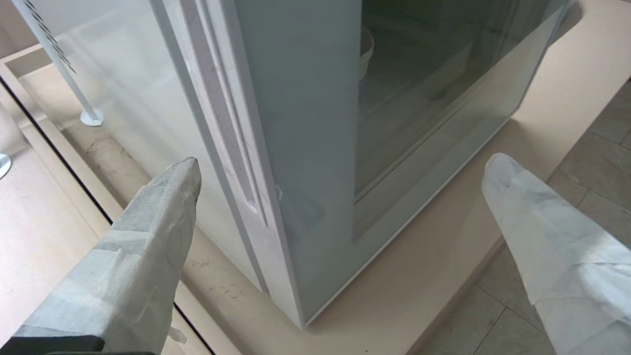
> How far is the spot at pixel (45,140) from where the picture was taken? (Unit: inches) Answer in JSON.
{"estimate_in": 20.2}
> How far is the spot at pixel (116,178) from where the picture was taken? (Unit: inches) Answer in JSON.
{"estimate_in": 18.9}
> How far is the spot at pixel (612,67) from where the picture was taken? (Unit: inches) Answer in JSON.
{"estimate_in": 22.4}
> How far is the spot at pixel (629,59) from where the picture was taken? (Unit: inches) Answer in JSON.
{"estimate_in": 22.9}
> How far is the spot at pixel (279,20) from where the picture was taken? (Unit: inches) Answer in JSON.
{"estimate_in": 4.9}
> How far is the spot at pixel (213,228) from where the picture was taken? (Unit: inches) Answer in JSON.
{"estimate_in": 13.5}
